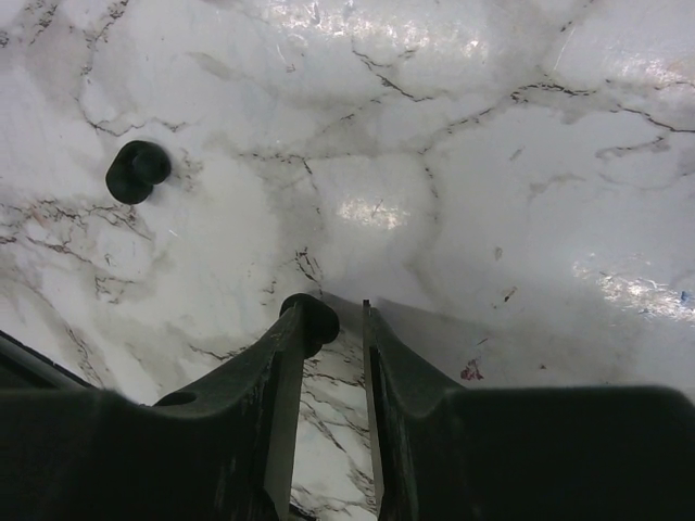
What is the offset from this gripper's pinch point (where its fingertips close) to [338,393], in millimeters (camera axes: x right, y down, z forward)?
(1, 33, 22)

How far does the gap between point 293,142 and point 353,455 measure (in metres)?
0.13

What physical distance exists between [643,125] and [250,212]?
12.6cm

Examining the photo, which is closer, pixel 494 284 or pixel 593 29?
pixel 593 29

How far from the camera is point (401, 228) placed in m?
0.14

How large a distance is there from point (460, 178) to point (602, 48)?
4.7cm

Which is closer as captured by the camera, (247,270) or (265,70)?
(265,70)

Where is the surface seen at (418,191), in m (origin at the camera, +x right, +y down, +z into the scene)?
(0.021, -0.022, 0.134)

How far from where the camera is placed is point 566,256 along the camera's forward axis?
12.2 cm

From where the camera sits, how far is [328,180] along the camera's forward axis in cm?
14.5

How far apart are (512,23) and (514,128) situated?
2.7cm

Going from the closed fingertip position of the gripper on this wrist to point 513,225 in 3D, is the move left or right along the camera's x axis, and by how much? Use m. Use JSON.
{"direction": "right", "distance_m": 0.054}

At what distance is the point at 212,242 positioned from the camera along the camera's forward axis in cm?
17.4

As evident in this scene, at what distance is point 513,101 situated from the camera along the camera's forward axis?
4.57 inches

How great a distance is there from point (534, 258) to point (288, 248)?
0.09 m

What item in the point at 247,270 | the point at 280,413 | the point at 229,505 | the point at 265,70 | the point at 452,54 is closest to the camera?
the point at 229,505

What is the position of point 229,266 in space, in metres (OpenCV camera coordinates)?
(-0.049, 0.001, 0.174)

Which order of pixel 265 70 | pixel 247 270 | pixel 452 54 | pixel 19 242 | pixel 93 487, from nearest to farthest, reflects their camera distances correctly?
pixel 93 487, pixel 452 54, pixel 265 70, pixel 247 270, pixel 19 242

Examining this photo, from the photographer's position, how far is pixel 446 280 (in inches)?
5.46

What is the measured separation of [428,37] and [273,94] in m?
0.05

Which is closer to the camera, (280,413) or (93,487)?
(93,487)

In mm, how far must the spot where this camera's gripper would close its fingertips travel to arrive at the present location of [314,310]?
10

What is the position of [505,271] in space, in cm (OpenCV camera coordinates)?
(4.8, 0.3, 13.1)

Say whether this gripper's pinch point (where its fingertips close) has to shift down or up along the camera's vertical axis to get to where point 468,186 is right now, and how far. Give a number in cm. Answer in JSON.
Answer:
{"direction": "up", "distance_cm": 4.3}

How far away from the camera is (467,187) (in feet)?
0.42

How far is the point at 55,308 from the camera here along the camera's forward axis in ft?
0.76

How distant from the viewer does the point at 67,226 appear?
0.21 m
